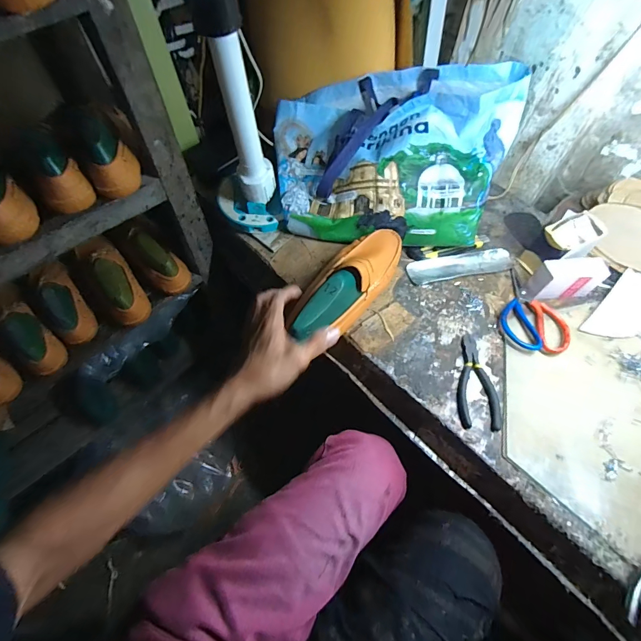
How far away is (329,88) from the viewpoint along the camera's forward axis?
2.210 feet

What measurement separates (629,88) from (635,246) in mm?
285

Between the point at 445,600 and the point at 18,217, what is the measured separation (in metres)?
0.771

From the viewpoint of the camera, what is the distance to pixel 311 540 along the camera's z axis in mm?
489

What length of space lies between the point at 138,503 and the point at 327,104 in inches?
28.67

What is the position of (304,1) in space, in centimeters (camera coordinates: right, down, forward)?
(-2.7, -53.3, 57.1)

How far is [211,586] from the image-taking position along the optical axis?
1.490 feet

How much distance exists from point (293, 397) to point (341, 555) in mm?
589

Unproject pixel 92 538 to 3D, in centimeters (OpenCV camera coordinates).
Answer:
(-22.4, 21.3, 34.3)

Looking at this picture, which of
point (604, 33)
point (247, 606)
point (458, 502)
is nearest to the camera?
point (247, 606)

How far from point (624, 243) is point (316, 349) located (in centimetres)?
63.5

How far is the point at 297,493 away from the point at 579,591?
377mm

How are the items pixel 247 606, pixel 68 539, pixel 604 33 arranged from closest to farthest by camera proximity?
1. pixel 68 539
2. pixel 247 606
3. pixel 604 33

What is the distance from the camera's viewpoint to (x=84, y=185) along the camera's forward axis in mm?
507

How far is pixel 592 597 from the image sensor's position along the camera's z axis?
19.30 inches

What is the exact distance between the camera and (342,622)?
1.652 ft

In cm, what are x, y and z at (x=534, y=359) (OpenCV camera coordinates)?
(34.4, 6.2, 59.8)

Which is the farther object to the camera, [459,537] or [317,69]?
[317,69]

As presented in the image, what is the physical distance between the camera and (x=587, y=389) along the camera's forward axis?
57.8cm

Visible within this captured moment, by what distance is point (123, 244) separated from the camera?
29.55 inches

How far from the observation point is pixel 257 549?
48.0 cm

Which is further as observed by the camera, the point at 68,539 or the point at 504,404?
the point at 504,404
